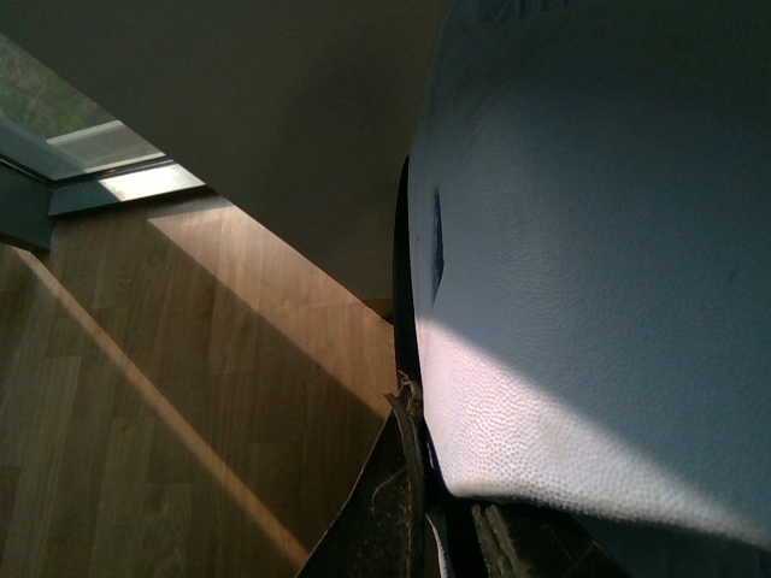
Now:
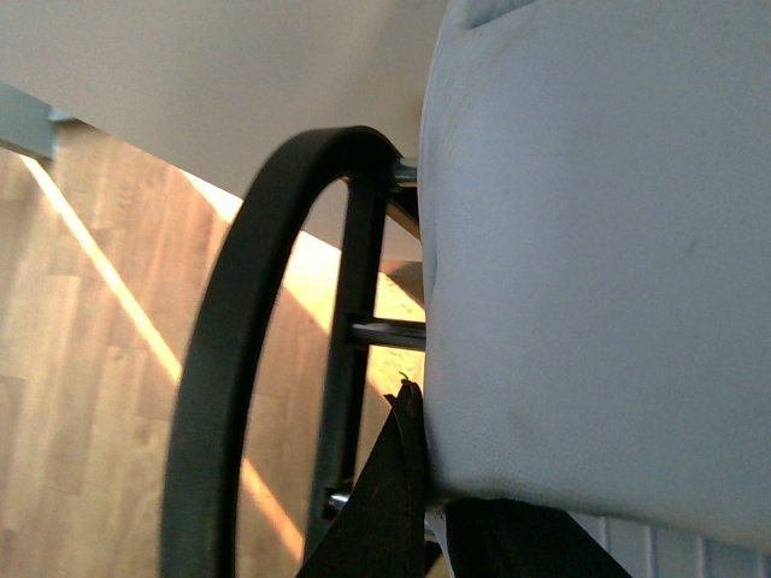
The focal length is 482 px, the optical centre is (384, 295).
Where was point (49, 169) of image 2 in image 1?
[46, 259]
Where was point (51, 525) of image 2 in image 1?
out of view
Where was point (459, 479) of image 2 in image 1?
on the gripper
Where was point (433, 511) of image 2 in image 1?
on the gripper
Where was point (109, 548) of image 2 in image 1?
out of view
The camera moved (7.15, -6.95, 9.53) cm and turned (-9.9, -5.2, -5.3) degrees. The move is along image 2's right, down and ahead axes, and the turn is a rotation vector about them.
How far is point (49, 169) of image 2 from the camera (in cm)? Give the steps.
In image 1: (46, 259)
Lens distortion: small
With the camera's turn undone = (46, 259) rotated by (9.9, 5.2, 5.3) degrees = (106, 149)
Disparity in x = 106 - 49 = 57 px
Pixels from centre = 106 - 384 = -278 px
Depth = (focal length * move right - pixels from centre * move ahead) / disparity = (482 * 7.15 - (-278) * 9.53) / 57 = (3446.3 - (-2649.34)) / 57 = 6095.64 / 57 = 106.9 cm
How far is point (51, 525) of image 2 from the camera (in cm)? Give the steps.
In image 1: out of view, so can't triangulate
Depth by eye: about 90.6 cm
